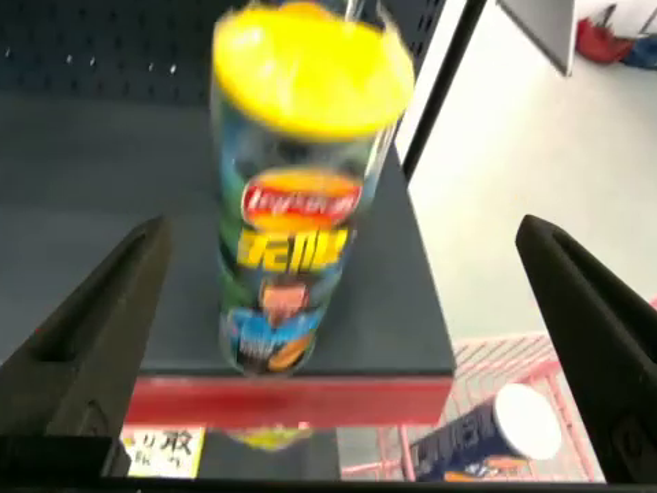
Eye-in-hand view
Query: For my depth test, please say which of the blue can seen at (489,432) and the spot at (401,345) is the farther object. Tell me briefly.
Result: Farther: the blue can seen at (489,432)
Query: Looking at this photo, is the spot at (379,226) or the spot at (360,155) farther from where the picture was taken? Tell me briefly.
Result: Probably the spot at (379,226).
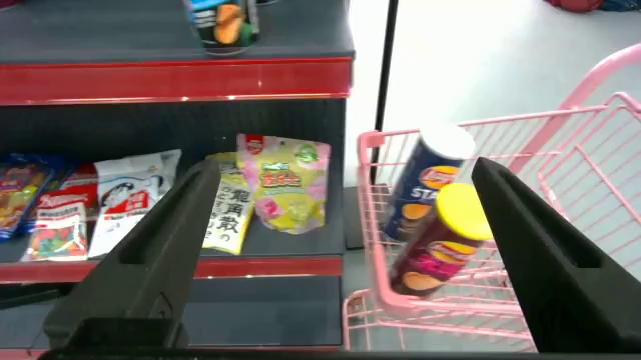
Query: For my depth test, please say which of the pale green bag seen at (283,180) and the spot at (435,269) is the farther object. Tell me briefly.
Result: Farther: the pale green bag seen at (283,180)
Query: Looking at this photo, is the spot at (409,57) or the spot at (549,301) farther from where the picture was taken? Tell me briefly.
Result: Probably the spot at (409,57).
